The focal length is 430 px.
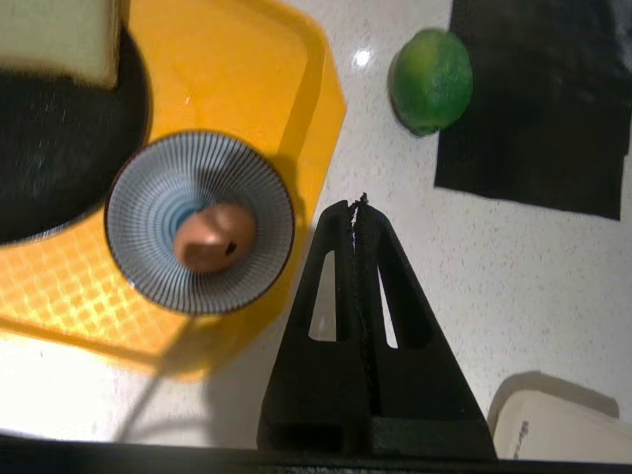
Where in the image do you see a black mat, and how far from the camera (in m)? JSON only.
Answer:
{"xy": [546, 99], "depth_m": 0.451}

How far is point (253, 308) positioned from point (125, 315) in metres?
0.092

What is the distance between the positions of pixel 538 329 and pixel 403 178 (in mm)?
215

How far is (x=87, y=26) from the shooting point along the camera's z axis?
0.273m

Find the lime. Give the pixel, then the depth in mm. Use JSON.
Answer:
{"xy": [432, 81], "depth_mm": 339}

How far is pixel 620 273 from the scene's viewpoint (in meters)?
0.479

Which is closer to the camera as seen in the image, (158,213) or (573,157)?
(158,213)

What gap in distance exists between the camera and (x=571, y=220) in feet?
1.496

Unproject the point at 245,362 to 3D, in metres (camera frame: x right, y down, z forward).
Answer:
(-0.056, 0.098, 0.331)

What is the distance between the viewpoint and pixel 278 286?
31.8 centimetres

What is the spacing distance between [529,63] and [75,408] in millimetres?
517

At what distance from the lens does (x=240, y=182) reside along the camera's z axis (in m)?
0.299

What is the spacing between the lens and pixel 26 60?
0.267 m

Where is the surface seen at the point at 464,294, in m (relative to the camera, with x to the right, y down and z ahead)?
(0.141, 0.055, 0.405)

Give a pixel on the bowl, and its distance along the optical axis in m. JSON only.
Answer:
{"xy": [151, 165], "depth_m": 0.268}

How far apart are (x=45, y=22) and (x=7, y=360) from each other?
222 millimetres

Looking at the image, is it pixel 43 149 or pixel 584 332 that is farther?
pixel 584 332

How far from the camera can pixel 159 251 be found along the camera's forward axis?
0.952ft

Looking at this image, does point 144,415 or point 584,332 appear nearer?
point 144,415

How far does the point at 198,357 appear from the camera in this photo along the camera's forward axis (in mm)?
314
